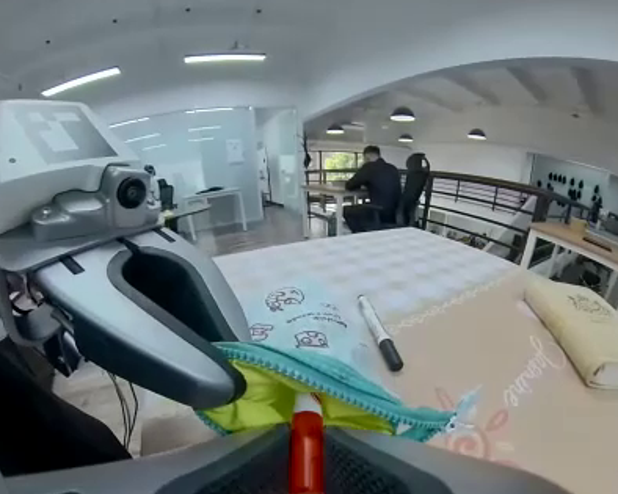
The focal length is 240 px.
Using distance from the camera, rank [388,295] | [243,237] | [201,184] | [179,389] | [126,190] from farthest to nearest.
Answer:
[201,184] → [243,237] → [388,295] → [126,190] → [179,389]

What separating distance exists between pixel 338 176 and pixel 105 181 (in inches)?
200.74

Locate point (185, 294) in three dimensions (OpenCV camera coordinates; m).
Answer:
(-0.071, 0.025, 0.126)

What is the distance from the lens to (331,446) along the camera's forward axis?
7.8cm

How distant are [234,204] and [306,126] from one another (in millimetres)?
2227

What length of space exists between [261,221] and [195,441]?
521.2 centimetres

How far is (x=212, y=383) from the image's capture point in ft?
0.258

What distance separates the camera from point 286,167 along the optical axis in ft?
16.729

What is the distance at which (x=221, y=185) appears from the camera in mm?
4855

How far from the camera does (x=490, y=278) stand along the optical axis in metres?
0.433

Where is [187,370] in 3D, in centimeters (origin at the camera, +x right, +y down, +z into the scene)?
(-4.8, 4.6, 7.7)

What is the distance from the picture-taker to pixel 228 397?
81 mm

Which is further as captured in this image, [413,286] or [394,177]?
[394,177]

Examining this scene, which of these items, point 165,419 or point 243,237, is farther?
point 243,237

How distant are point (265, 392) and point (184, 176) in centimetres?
529.6

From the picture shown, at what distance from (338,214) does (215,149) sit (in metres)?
3.307

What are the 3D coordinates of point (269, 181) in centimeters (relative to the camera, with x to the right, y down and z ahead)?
(-91.1, -154.3, 558.7)

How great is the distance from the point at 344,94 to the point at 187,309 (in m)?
4.511

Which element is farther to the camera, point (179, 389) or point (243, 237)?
point (243, 237)

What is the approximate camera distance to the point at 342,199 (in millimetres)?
2702

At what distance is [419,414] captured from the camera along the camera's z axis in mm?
82

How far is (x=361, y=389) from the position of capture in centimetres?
8.9

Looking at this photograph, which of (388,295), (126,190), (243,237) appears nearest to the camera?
(126,190)
